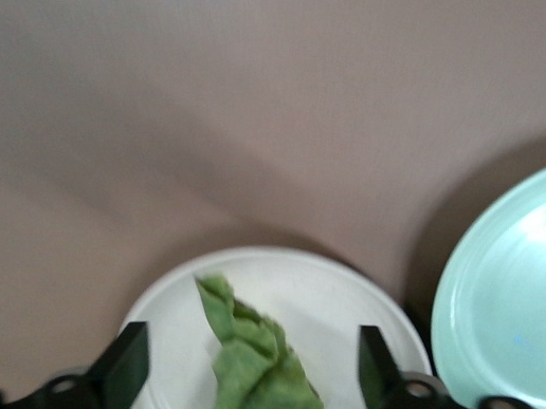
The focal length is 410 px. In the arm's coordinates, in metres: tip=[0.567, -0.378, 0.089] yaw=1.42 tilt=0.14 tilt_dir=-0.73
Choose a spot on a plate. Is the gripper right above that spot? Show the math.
Plate: at (310, 293)
Spot straight below the gripper: (273, 269)
Gap right in the picture ≈ 0.022 m
Gap up in the picture ≈ -0.018 m
Picture right, in the arm's axes = (cos(yaw), sin(yaw)) = (cos(1.42), sin(1.42)) = (0.150, 0.989)
Picture up, in the arm's axes = (-sin(yaw), cos(yaw)) = (-0.989, 0.150)
Move = gap right · picture right + gap up · picture up = 0.022 · (0.150, 0.989) + (-0.018) · (-0.989, 0.150) = (0.021, 0.019) m
New position = tip + move = (0.567, -0.378) + (0.021, 0.019) = (0.588, -0.359) m
Length of the move = √(0.021² + 0.019²) = 0.028 m
Lined up (within 0.02 m)? 0.028 ≥ 0.02, so no
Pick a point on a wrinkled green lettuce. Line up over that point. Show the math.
Wrinkled green lettuce: at (268, 404)
Spot straight below the gripper: (273, 269)
Gap right in the picture ≈ -0.005 m
Gap up in the picture ≈ -0.086 m
Picture right, in the arm's axes = (cos(yaw), sin(yaw)) = (cos(1.42), sin(1.42)) = (0.150, 0.989)
Picture up, in the arm's axes = (-sin(yaw), cos(yaw)) = (-0.989, 0.150)
Move = gap right · picture right + gap up · picture up = -0.005 · (0.150, 0.989) + (-0.086) · (-0.989, 0.150) = (0.084, -0.018) m
New position = tip + move = (0.567, -0.378) + (0.084, -0.018) = (0.651, -0.396) m
Length of the move = √(0.084² + (-0.018)²) = 0.086 m
Lined up already (within 0.02 m)? 0.086 ≥ 0.02, so no
